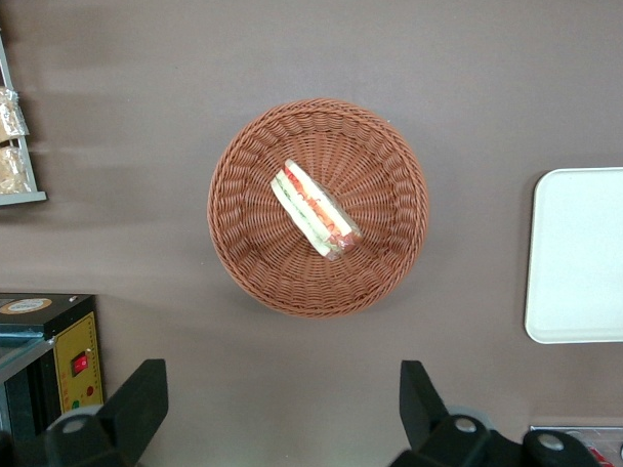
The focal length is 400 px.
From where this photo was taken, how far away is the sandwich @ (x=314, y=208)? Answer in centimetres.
48.3
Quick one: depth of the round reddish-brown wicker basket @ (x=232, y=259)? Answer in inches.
21.6
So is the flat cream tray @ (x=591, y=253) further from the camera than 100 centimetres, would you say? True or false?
false
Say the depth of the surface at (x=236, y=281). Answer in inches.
21.7
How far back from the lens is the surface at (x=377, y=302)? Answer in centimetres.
60.7
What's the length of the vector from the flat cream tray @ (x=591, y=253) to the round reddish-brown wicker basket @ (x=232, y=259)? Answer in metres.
0.527
